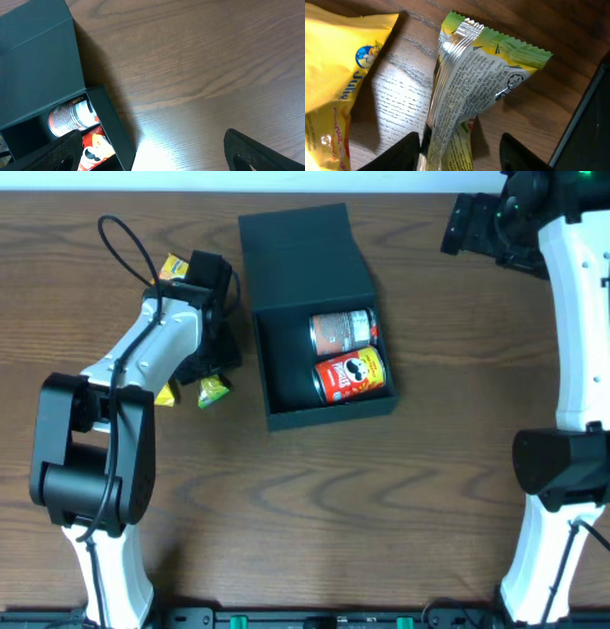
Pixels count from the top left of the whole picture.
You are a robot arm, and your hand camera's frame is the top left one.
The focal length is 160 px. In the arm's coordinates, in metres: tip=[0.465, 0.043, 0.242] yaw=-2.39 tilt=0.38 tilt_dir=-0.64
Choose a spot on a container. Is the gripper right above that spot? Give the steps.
Container: at (38, 61)
Going straight down, the gripper lands at: (159, 94)
Gap right in the image ≈ -0.254 m
Gap up in the image ≈ 0.069 m
Image right, in the arm's axes = (cos(yaw), sin(yaw)) = (cos(-2.39), sin(-2.39)) = (-0.731, -0.683)
Image up, in the arm's axes = (-sin(yaw), cos(yaw)) = (0.683, -0.731)
Move = gap right × image right + gap up × image up = -0.254 × (-0.731, -0.683) + 0.069 × (0.683, -0.731) = (0.233, 0.123) m
New position = tip + move = (0.465, 0.043) + (0.233, 0.123) = (0.698, 0.166) m
Length of the move = √(0.233² + 0.123²) = 0.263 m
Lined up (within 0.02 m)? 0.263 ≥ 0.02, so no
